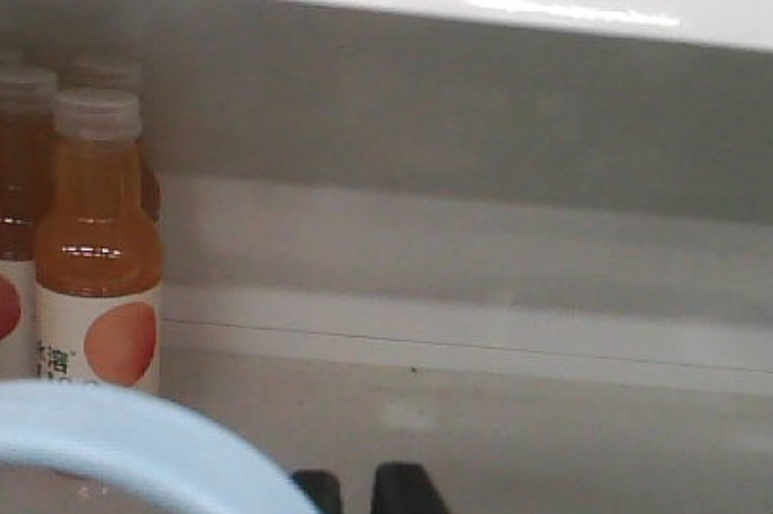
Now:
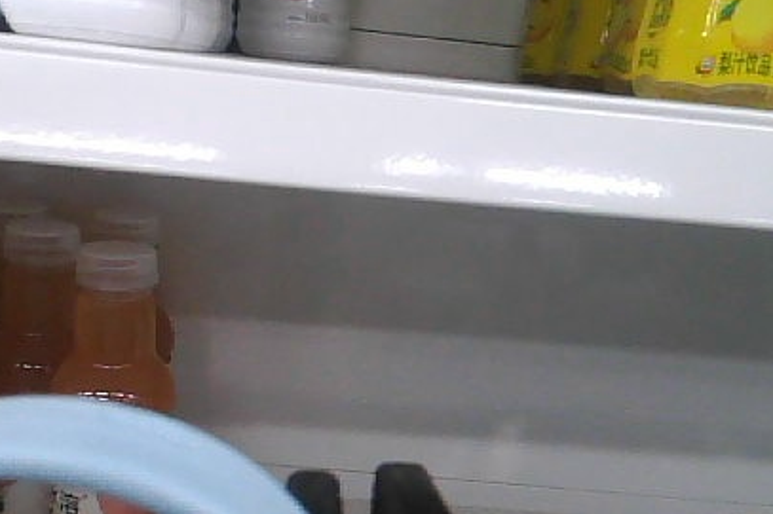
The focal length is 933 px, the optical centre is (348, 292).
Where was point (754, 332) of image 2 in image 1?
[756, 197]
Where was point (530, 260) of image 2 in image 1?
[530, 120]
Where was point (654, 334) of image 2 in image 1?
[654, 199]
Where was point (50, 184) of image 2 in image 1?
[25, 31]
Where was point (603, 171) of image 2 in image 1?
out of view
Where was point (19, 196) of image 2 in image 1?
out of view
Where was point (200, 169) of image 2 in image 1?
out of view
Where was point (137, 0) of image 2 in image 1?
out of view
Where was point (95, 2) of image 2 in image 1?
out of view
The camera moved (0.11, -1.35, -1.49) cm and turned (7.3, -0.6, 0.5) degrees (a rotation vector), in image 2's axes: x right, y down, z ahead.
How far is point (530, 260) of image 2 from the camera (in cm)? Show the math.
Same point in image 1: (530, 120)
Lens distortion: small
With the camera's turn undone = (530, 120) rotated by (-7.3, 0.6, -0.5) degrees = (536, 239)
Shift in y = 239 - 260 = -21 px
Pixels from centre = 239 - 292 = -53 px
Depth = (focal length * move down - pixels from centre * move ahead) / shift = (933 * (-1.35) - (-53) * (-1.49)) / (-21) = (-1259.55 - 78.97) / (-21) = -1338.52 / (-21) = 63.7 cm
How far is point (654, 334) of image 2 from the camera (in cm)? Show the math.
Same point in image 1: (654, 199)
Lens distortion: small
With the camera's turn undone = (654, 199) rotated by (-7.3, 0.6, -0.5) degrees = (663, 315)
Shift in y = 315 - 334 = -19 px
Pixels from centre = 315 - 292 = 23 px
Depth = (focal length * move down - pixels from centre * move ahead) / shift = (933 * (-1.35) - 23 * (-1.49)) / (-19) = (-1259.55 - (-34.27)) / (-19) = -1225.28 / (-19) = 64.5 cm
